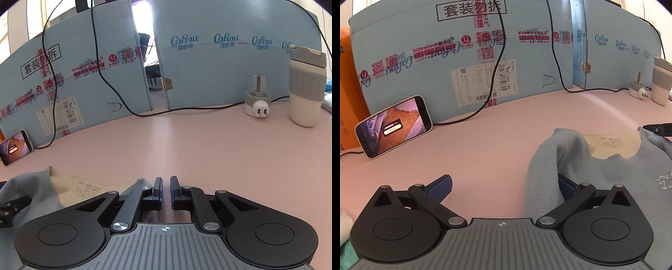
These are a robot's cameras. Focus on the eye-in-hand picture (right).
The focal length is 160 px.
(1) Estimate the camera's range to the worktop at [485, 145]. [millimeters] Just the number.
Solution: 216
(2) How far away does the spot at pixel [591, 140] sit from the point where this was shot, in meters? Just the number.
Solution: 0.198
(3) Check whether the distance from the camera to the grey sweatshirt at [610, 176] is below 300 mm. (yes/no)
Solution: yes
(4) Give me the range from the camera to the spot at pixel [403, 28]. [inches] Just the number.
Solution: 6.8
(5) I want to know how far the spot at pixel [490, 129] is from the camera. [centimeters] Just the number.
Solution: 24.7
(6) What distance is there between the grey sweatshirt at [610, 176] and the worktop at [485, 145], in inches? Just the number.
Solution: 6.5
